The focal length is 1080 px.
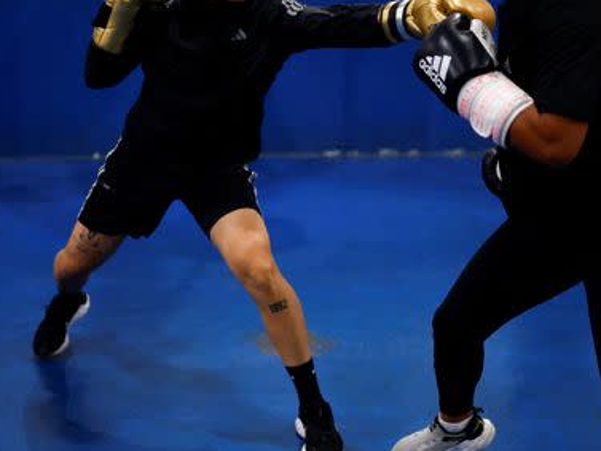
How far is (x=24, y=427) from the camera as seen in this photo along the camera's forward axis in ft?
9.24

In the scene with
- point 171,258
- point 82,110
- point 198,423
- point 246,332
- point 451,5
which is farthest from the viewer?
point 82,110

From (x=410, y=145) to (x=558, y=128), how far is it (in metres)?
4.16

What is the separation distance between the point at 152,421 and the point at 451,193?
2627 millimetres

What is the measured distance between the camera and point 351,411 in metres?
2.96

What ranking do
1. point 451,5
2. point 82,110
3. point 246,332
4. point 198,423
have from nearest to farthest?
point 451,5, point 198,423, point 246,332, point 82,110

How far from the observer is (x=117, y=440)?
2764 millimetres

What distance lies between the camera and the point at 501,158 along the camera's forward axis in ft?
7.00

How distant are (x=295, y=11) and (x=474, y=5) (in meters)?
0.52

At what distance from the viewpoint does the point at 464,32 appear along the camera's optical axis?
1980 millimetres

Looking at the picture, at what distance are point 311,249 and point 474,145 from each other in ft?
6.33

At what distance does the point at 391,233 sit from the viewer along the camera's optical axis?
4538 mm

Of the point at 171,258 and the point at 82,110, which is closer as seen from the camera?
the point at 171,258

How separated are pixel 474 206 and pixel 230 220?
2512 millimetres

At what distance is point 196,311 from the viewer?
12.0 feet

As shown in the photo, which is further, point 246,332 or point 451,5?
point 246,332

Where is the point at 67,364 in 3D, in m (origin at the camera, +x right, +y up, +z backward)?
(-0.70, -0.41, -3.22)

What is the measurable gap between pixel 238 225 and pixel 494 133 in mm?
959

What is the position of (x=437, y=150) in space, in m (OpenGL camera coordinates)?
(0.75, 0.41, -5.93)

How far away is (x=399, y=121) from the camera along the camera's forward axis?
19.2 ft

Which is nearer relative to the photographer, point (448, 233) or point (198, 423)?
point (198, 423)

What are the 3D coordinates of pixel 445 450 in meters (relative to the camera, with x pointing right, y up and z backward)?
(0.35, -0.54, -2.61)

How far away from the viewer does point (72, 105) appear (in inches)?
220
